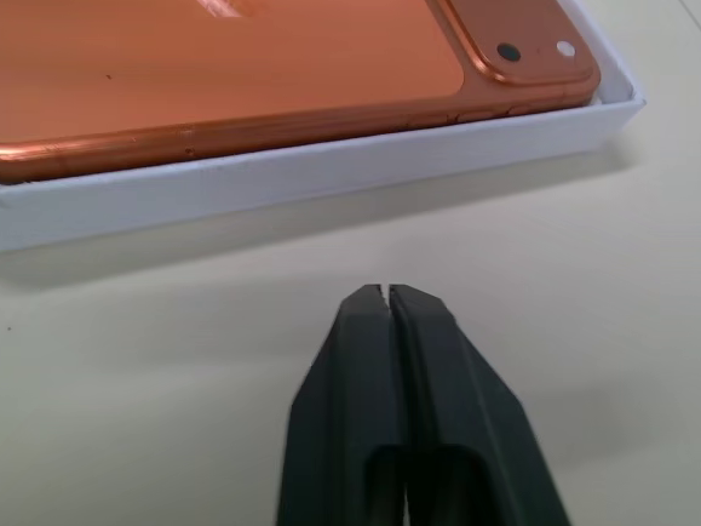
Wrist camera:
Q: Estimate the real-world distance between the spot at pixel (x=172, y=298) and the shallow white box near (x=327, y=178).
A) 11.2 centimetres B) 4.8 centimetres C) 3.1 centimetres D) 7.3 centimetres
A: B)
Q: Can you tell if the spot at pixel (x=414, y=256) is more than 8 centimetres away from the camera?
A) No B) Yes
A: B)
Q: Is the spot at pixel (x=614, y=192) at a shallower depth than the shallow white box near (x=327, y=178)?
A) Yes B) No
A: B)
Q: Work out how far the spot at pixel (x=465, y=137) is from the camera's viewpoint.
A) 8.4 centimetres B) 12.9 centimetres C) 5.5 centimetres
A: B)
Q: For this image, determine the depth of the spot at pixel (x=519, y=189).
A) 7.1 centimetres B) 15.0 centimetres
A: B)
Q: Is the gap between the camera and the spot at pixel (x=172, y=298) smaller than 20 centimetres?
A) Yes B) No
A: A)
